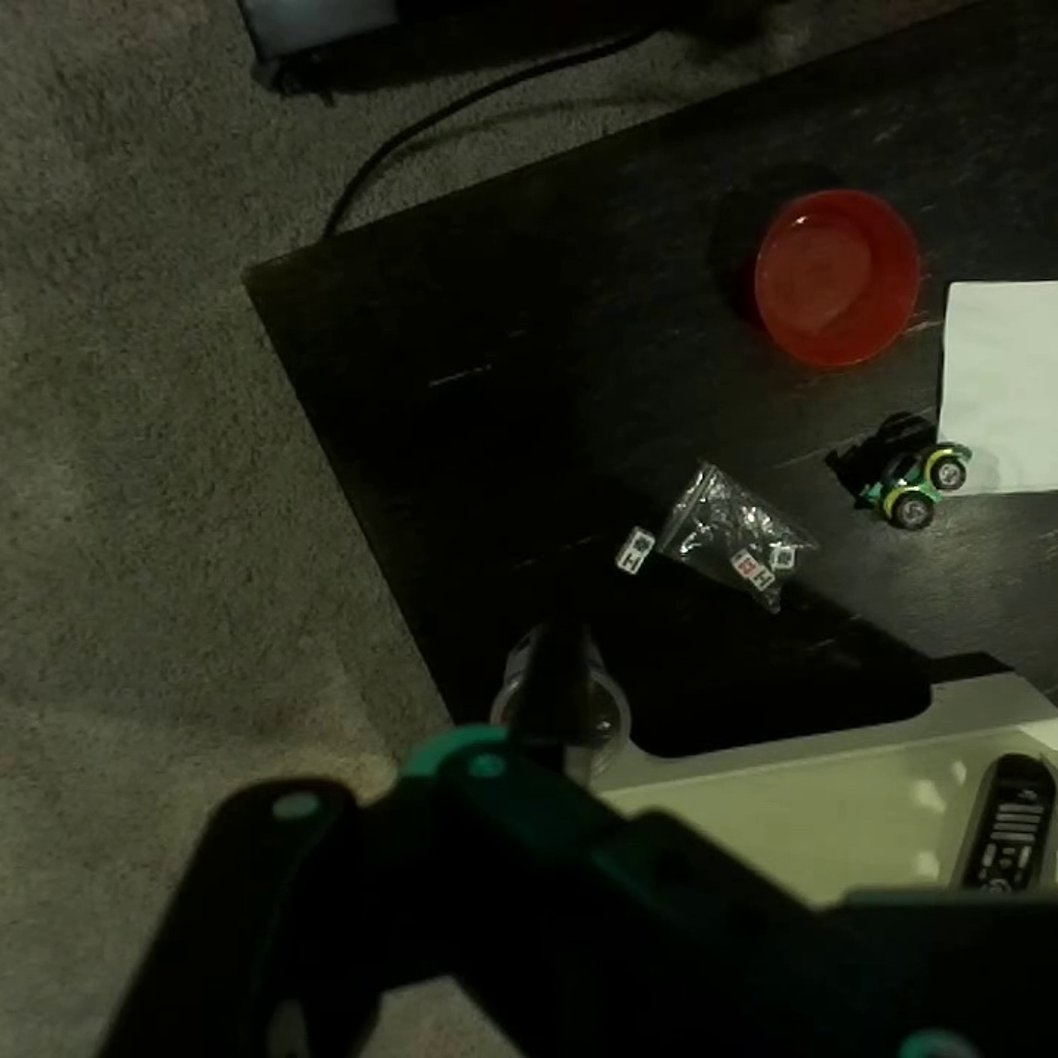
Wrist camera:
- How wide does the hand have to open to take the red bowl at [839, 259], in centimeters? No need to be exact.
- around 12cm
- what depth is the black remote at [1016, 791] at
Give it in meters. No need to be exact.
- around 0.84m
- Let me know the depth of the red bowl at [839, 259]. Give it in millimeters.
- around 798mm
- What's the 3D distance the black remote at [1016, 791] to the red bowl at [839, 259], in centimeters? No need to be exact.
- around 43cm
